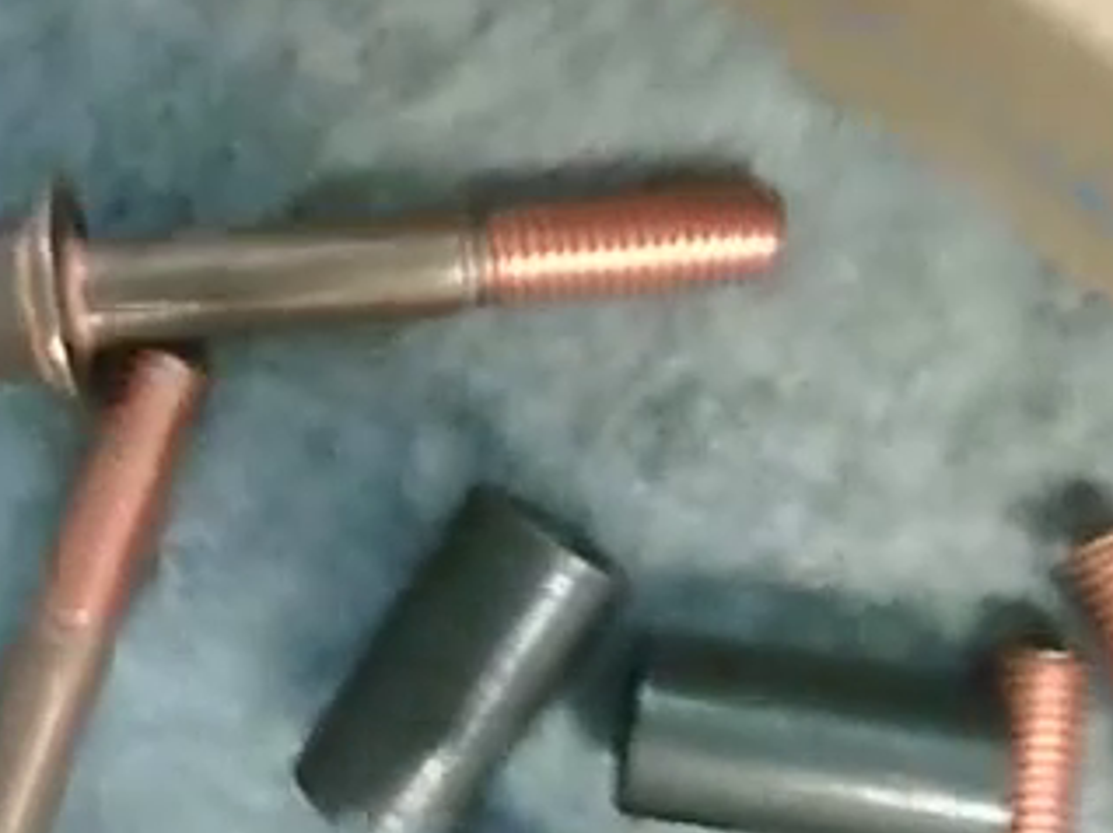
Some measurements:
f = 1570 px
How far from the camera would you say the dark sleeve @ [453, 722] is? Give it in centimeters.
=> 14.4 centimeters or so.
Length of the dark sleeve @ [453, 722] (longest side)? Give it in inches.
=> Around 1.3 inches, longest side.
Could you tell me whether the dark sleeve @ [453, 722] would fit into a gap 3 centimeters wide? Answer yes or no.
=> yes
